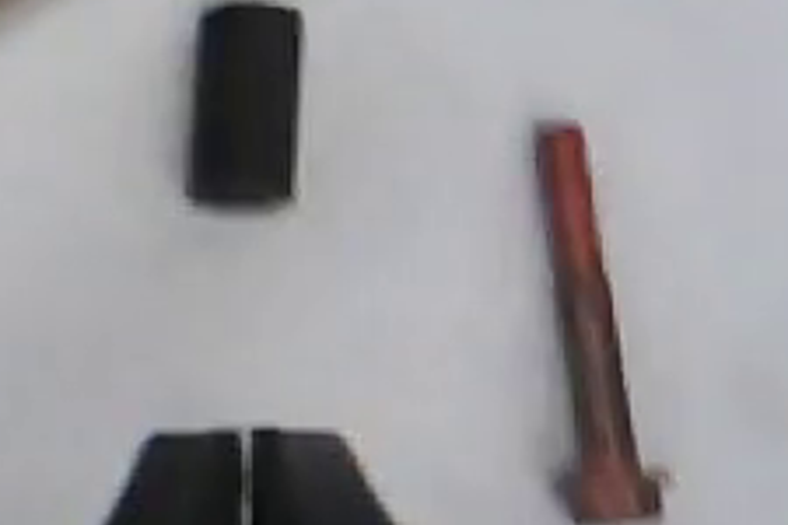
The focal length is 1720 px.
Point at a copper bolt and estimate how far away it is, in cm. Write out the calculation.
Position in the image: (611, 488)
Opposite edges: (583, 134), (619, 521)
Span in the image = √((619 − 583)² + (521 − 134)²) = 389 px
Physical span ≈ 7.0 cm
Depth = focal length × physical span / span in the image = 1720 × 7.0 / 389 = 31.0 cm
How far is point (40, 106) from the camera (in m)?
0.288
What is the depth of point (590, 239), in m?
0.315
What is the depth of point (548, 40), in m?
0.329
